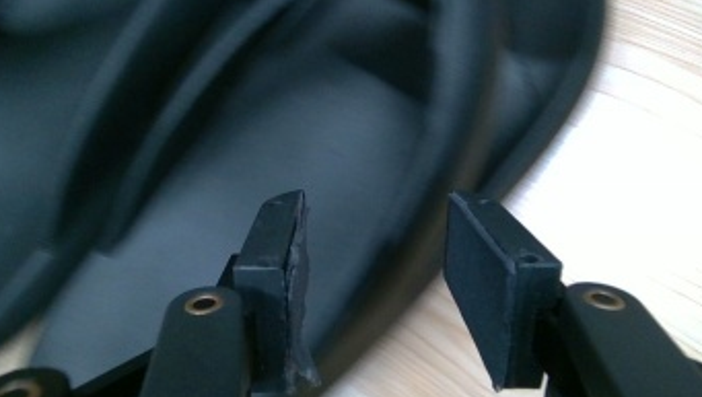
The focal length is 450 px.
Prompt: Tell me the distance between the spot at [138, 175] and the spot at [95, 194]. Give it in cm.
Response: 1.9cm

Prompt: the depth at the spot at [663, 317]?
1: 16.5cm
2: 4.1cm
3: 8.2cm
4: 32.8cm
Response: 1

Prompt: Let me check the distance from the spot at [204, 56] to the spot at [120, 190].
1: 4.5cm
2: 6.6cm
Response: 2

Prompt: Find the real distance, not the image one, between the spot at [262, 15] and the spot at [348, 251].
1: 10.5cm
2: 21.8cm
Response: 1

Prompt: What depth would a depth sensor at the camera report for the spot at [262, 15]?
1: 18.6cm
2: 29.7cm
3: 7.3cm
4: 11.7cm
Response: 1

Prompt: How far does the camera sit from the spot at [95, 194]?
1: 37.1cm
2: 18.2cm
Response: 2

